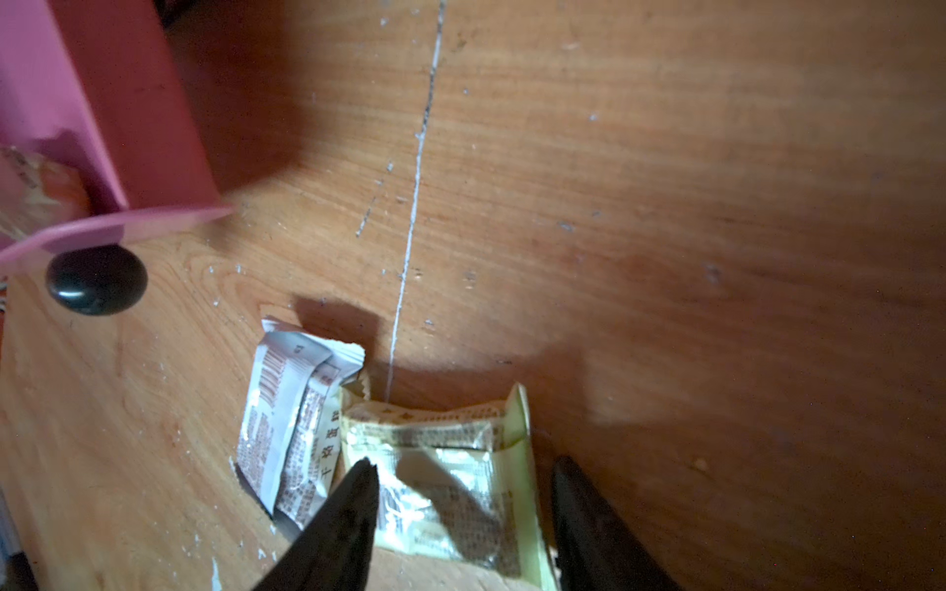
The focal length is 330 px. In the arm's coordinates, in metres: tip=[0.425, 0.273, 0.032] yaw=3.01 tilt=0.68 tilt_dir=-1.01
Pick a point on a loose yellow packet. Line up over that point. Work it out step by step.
Loose yellow packet: at (444, 490)
Where the gripper would land: (465, 477)
Error right in the picture ≈ -0.004 m
Error up in the picture ≈ -0.003 m
Picture right, in the arm's axes = (cos(yaw), sin(yaw)) = (cos(3.01), sin(3.01)) = (-0.991, 0.131)
Picture up, in the arm's axes = (-sin(yaw), cos(yaw)) = (-0.131, -0.991)
Move = error right · picture right + error up · picture up = -0.004 · (-0.991, 0.131) + (-0.003) · (-0.131, -0.991) = (0.004, 0.002) m
Target = tip + move = (0.425, 0.273) + (0.004, 0.002) = (0.429, 0.275) m
Distance to move = √(0.004² + 0.002²) = 0.004 m
Lined up before moving (within 0.02 m)? 0.004 < 0.02, so yes
